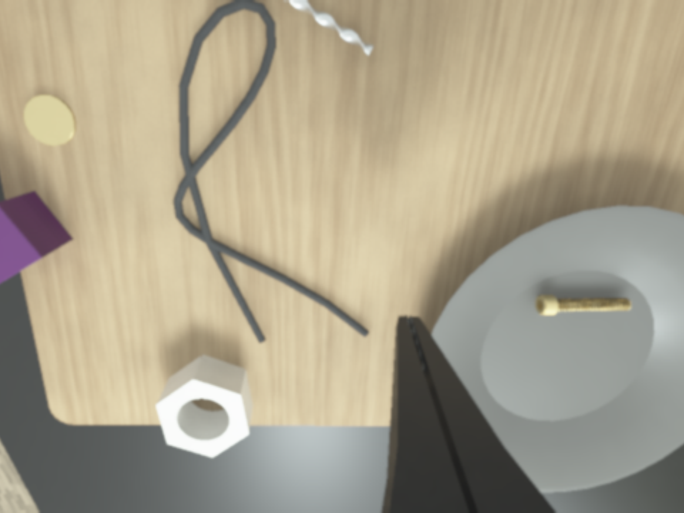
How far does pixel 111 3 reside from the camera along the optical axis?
150 mm

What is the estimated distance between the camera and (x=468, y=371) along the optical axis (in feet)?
0.689

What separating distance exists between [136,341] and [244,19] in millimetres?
150

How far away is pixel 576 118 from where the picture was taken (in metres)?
0.182

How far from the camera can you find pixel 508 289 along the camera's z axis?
0.643 feet

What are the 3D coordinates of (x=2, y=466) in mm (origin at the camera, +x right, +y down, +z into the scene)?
(-1088, 674, 1282)

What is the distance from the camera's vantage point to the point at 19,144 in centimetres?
16.2

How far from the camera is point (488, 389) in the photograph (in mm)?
220

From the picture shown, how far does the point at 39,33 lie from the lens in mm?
150

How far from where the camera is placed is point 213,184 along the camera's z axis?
176 millimetres

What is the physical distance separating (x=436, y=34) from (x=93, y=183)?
151 millimetres

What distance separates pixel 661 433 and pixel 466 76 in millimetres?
204

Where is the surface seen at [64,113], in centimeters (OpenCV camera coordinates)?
(-10.9, -5.6, 15.8)

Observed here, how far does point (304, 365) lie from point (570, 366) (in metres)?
0.134
